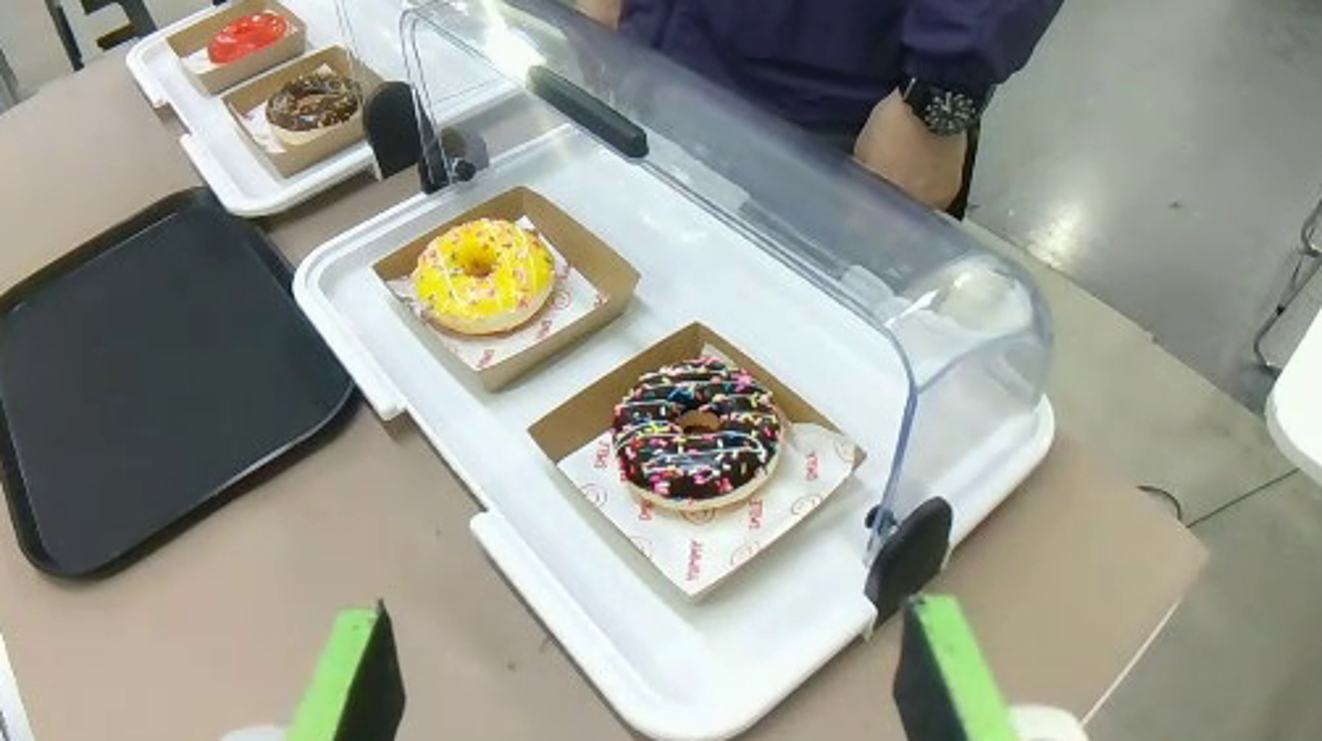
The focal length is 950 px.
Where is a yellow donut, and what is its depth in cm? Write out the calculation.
Pixel: (484, 271)
Opposite edges: (413, 277), (553, 277)
Size in pixels = 553 − 413 = 140 px
Actual size ≈ 9.3 cm
Distance = focal length × actual size / size in pixels = 950 × 9.3 / 140 = 63.1 cm
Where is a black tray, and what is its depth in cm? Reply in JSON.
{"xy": [156, 369], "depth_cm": 64.3}
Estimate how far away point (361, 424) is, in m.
0.58
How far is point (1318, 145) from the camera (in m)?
1.92
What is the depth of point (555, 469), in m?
0.53
